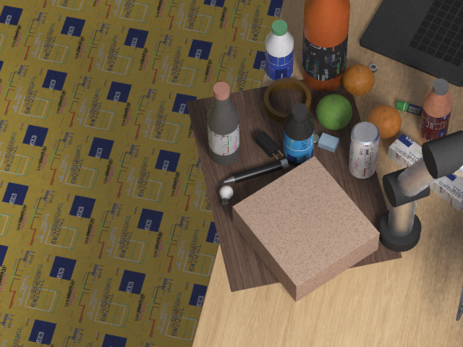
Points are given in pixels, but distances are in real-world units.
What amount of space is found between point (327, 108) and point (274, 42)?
16.6cm

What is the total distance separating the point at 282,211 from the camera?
2.932 meters

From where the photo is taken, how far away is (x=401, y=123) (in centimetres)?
310.4

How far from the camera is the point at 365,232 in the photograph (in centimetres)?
290.6

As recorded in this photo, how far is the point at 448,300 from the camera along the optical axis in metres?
2.908

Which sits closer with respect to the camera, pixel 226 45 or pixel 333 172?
pixel 333 172

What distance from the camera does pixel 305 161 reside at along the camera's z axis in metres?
2.986

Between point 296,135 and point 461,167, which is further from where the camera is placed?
point 296,135

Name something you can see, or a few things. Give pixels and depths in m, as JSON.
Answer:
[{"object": "box", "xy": [305, 228], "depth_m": 2.913}]

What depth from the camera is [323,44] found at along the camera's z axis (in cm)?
300.4

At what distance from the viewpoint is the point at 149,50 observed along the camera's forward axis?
13.751 ft

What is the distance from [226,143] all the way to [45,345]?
1.006m

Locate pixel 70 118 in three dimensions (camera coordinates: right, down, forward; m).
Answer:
(-0.422, -0.145, 4.089)

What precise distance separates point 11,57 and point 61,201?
0.472 metres

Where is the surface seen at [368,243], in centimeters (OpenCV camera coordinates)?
(25.6, 13.0, 291.0)

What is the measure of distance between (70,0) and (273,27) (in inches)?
54.05

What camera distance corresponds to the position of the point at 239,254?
2.965m

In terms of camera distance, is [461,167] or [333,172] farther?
[333,172]
